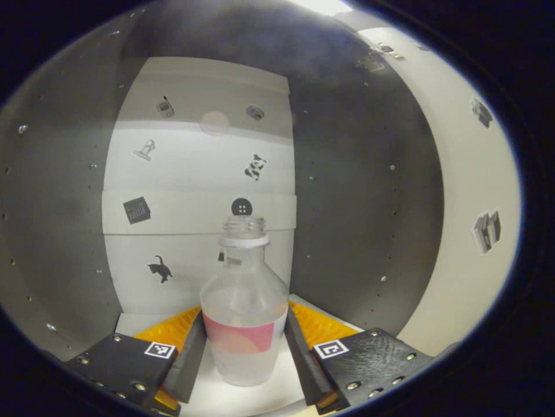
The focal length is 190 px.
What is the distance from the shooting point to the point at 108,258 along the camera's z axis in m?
0.196

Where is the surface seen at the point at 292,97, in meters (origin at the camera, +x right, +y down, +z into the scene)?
(0.052, -0.316, 0.388)

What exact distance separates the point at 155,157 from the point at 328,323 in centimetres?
33.2

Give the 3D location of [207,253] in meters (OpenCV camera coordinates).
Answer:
(-0.120, 0.089, 0.296)

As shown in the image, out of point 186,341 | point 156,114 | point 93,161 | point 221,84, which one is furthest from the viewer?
point 221,84

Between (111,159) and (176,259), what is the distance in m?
0.227

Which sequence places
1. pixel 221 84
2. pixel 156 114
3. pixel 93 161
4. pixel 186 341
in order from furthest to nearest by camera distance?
pixel 221 84 → pixel 156 114 → pixel 93 161 → pixel 186 341

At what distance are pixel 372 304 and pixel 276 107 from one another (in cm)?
48.1

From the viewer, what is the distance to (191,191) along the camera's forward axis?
11.05 inches

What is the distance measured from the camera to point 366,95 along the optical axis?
8.58 inches

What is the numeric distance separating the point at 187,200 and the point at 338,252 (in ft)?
0.888

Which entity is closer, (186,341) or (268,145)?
(186,341)

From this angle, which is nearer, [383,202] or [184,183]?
[383,202]

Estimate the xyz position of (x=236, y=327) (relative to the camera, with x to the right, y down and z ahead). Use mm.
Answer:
(-19, 75, 81)

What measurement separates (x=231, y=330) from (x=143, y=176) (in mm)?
281

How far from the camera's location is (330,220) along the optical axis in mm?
313

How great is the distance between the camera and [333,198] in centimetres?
30.9

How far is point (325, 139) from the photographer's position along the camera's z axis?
1.040 ft

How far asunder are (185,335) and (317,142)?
37.1 centimetres

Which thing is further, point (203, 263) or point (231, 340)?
point (203, 263)

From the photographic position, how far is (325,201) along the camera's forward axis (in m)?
0.324

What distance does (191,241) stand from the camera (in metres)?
0.281

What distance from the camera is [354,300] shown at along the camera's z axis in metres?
0.247
